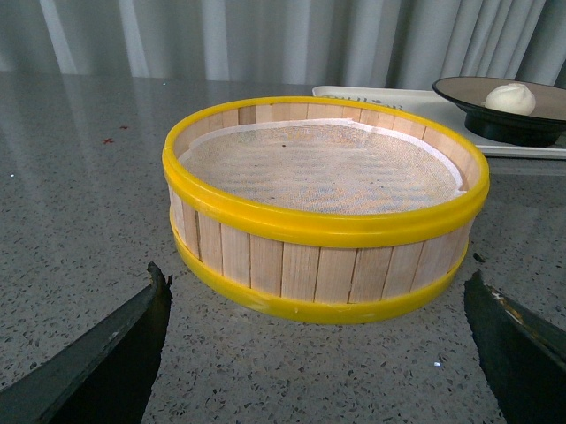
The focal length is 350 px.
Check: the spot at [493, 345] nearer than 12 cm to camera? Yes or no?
yes

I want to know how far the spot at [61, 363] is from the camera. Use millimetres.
66 mm

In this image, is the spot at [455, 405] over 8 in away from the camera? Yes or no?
no

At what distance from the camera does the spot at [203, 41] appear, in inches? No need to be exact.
27 in

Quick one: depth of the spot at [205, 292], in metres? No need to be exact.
0.21 m

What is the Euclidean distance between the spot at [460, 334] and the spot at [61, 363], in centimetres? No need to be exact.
19 cm

